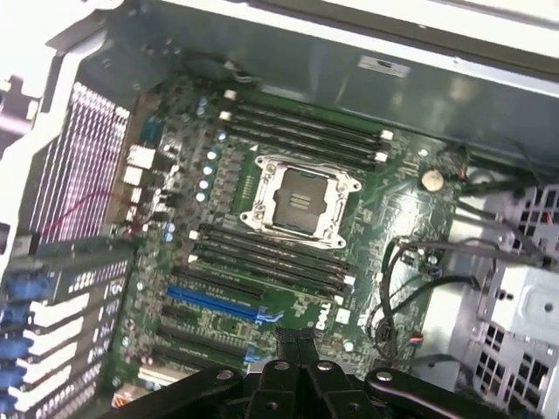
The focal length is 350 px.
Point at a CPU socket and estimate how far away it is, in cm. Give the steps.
Pixel: (301, 195)
Edges: (258, 190), (342, 212)
Span in the image = sqrt((342 - 258)**2 + (212 - 190)**2) = 87 px
True span ~ 8.2 cm
Depth = focal length * true span / span in the image = 350 * 8.2 / 87 = 33.0 cm
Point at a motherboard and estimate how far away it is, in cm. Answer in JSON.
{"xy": [282, 204], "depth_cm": 32.7}
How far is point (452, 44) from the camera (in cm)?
17.5
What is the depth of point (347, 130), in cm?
32.2
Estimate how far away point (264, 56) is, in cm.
24.6
